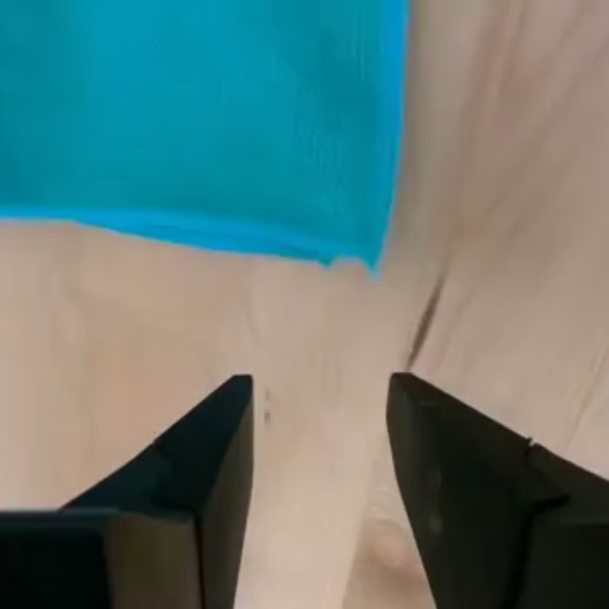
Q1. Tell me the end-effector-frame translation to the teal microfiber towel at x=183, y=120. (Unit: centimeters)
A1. 3.0 centimeters to the left, 5.3 centimeters up, 3.9 centimeters forward

